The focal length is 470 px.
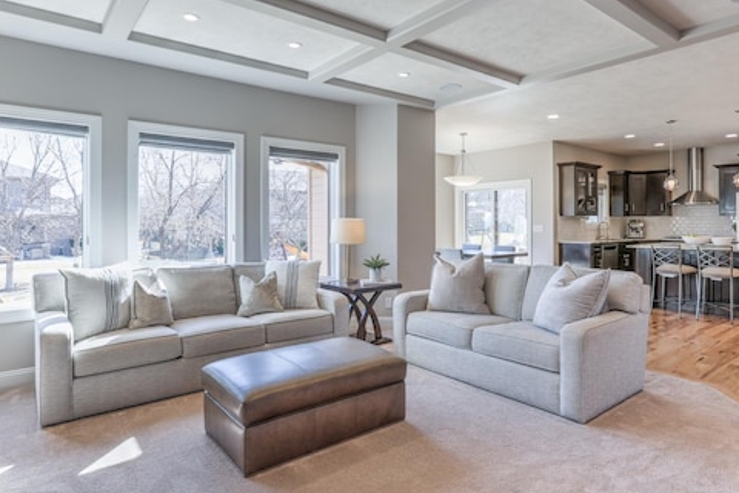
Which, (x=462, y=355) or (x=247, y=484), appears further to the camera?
(x=462, y=355)

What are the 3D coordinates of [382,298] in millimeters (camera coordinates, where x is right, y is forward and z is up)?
(170, 5580, -597)

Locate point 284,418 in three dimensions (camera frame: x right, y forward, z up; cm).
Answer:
(-43, 250, -87)

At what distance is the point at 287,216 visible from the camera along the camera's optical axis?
5.28m

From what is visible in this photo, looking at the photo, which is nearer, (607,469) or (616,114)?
(607,469)

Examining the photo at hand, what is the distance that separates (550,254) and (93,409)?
724cm

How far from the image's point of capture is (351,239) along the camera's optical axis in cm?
492

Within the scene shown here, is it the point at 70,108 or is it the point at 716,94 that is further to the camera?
the point at 716,94

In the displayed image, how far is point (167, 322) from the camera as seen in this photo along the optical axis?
3738 millimetres

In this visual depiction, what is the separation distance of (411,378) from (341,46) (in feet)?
9.22

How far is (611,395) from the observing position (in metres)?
3.06

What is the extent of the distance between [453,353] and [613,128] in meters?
5.12

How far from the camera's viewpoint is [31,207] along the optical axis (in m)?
3.97

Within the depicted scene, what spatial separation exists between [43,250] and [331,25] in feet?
9.74

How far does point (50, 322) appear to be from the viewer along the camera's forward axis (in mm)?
3293

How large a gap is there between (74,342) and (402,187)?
342cm

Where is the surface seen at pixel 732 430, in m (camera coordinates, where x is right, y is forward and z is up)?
(2.15, 2.71, -1.08)

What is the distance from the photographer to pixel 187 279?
4073 mm

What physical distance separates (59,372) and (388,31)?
3221 mm

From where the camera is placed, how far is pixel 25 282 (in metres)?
3.97

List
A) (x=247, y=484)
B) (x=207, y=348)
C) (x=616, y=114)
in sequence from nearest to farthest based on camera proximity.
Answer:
(x=247, y=484) < (x=207, y=348) < (x=616, y=114)

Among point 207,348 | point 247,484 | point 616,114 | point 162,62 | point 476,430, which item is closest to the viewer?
point 247,484

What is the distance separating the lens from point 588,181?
8.30 metres
